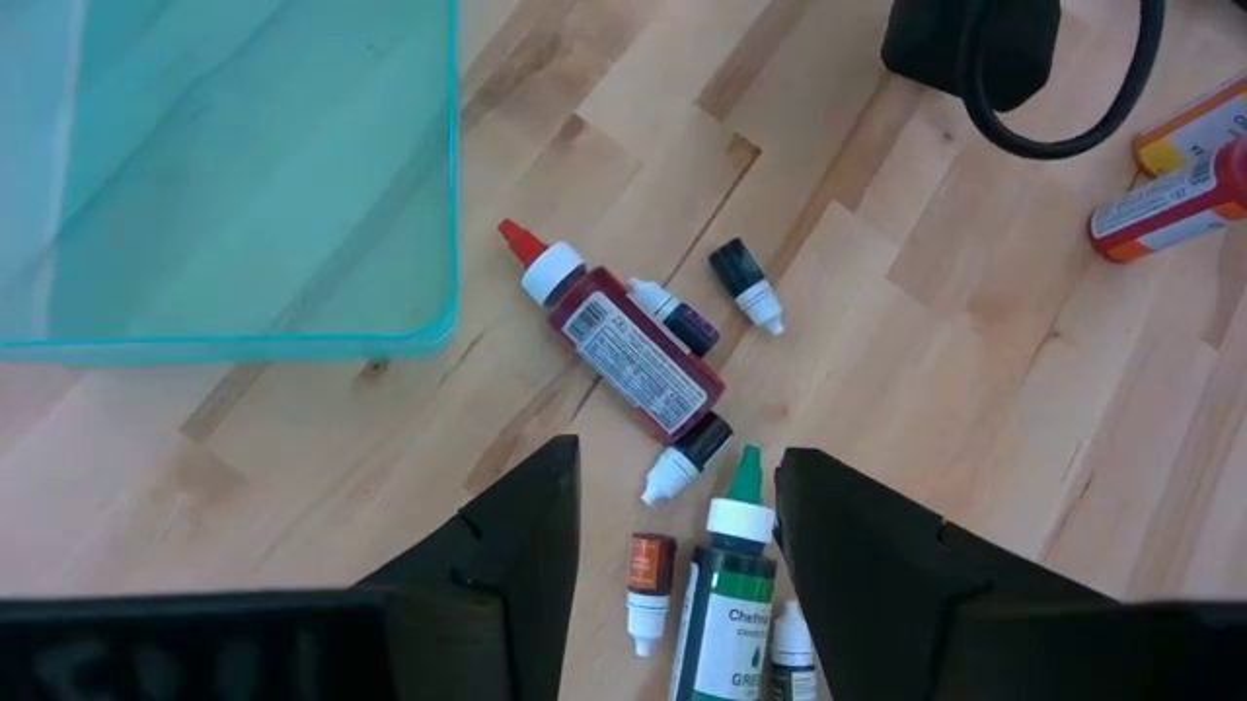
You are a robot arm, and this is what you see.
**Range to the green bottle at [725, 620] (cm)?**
The depth is 24.3 centimetres.

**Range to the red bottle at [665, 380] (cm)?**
The depth is 25.9 centimetres.

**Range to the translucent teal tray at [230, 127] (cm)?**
The depth is 28.8 centimetres.

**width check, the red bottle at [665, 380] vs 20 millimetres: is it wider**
yes

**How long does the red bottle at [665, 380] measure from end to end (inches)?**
It measures roughly 4.7 inches.

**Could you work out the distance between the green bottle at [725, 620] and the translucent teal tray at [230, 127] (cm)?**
They're about 30.6 centimetres apart.

